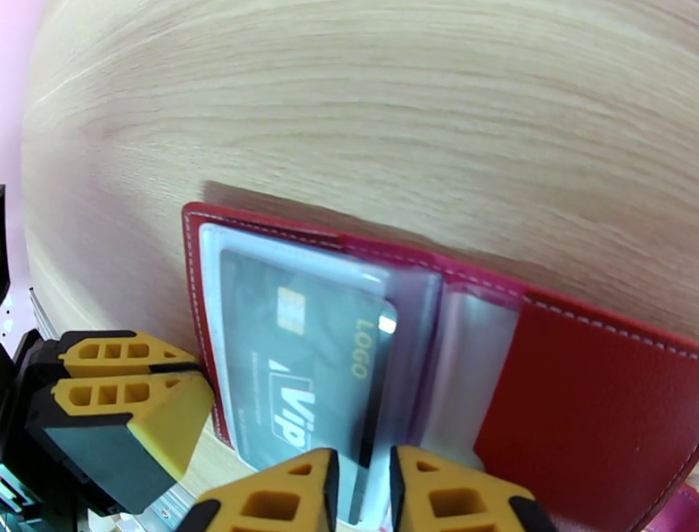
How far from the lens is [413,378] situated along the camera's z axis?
0.082 meters

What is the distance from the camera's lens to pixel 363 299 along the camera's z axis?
0.080 m

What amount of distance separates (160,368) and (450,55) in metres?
0.141

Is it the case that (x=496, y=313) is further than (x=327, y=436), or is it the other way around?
(x=327, y=436)

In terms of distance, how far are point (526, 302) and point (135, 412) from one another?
0.119 meters

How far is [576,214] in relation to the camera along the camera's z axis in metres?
0.062

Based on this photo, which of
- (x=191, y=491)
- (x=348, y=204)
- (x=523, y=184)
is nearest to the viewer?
(x=523, y=184)

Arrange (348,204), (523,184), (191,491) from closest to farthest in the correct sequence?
1. (523,184)
2. (348,204)
3. (191,491)

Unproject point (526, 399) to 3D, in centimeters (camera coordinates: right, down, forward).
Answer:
(3.7, 2.8, 6.9)

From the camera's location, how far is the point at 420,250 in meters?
0.080

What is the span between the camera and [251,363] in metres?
0.106

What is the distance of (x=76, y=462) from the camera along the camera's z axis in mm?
88

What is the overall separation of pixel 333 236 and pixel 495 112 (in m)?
0.045

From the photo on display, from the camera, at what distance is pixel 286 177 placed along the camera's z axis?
9.6 cm

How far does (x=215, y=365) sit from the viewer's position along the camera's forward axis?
0.409 ft

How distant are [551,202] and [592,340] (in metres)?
0.028

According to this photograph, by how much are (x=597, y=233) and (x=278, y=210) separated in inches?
3.08

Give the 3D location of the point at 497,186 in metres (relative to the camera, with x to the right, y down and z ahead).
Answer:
(0.029, -0.016, 0.069)

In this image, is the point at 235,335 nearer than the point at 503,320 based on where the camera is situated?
No

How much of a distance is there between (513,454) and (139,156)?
16.7 centimetres

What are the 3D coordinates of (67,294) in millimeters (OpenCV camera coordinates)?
(-248, 22, 254)

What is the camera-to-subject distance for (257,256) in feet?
0.308

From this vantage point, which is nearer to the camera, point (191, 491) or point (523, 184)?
point (523, 184)
